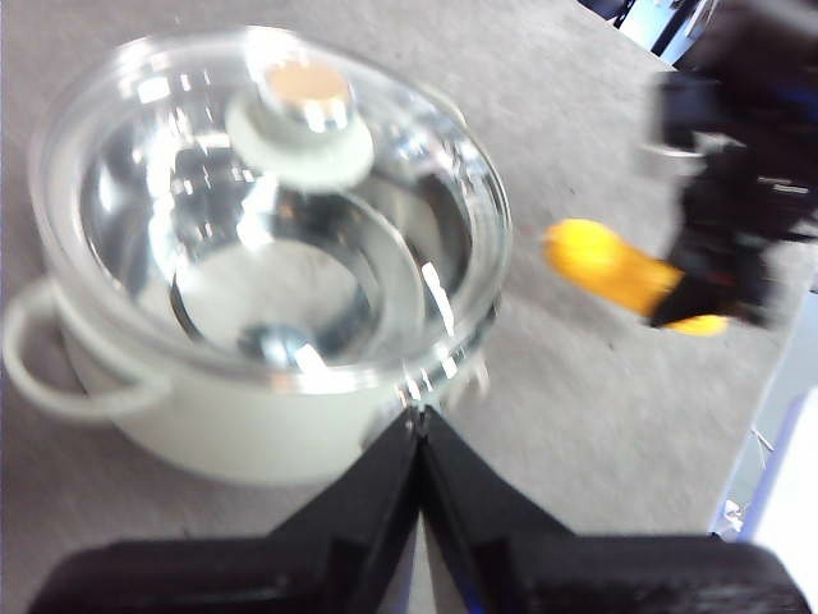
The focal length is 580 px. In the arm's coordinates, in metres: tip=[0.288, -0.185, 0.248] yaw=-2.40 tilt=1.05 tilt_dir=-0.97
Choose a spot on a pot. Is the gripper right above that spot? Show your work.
Pot: pixel (231, 424)
Spot straight below the gripper: below the picture
Gap right in the picture ≈ -0.055 m
Gap up in the picture ≈ 0.064 m
Picture right, in the arm's axes = (cos(yaw), sin(yaw)) = (cos(-2.40), sin(-2.40)) = (-0.737, -0.675)
Picture up, in the arm's axes = (-sin(yaw), cos(yaw)) = (0.675, -0.737)
Move = gap right × picture right + gap up × picture up = -0.055 × (-0.737, -0.675) + 0.064 × (0.675, -0.737) = (0.084, -0.010) m
Target = tip + move = (0.288, -0.185) + (0.084, -0.010) = (0.372, -0.195) m
Length of the move = √(0.084² + (-0.010)²) = 0.085 m
Lined up (within 0.02 m)? 0.085 ≥ 0.02, so no
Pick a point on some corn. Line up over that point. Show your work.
Corn: pixel (601, 262)
Spot straight below the gripper: below the picture
Gap right in the picture ≈ 0.159 m
Gap up in the picture ≈ 0.207 m
Picture right, in the arm's axes = (cos(yaw), sin(yaw)) = (cos(-2.40), sin(-2.40)) = (-0.737, -0.675)
Picture up, in the arm's axes = (-sin(yaw), cos(yaw)) = (0.675, -0.737)
Move = gap right × picture right + gap up × picture up = 0.159 × (-0.737, -0.675) + 0.207 × (0.675, -0.737) = (0.023, -0.260) m
Target = tip + move = (0.288, -0.185) + (0.023, -0.260) = (0.311, -0.445) m
Length of the move = √(0.023² + (-0.260)²) = 0.261 m
Lined up to begin with (within 0.02 m)? 0.261 ≥ 0.02, so no
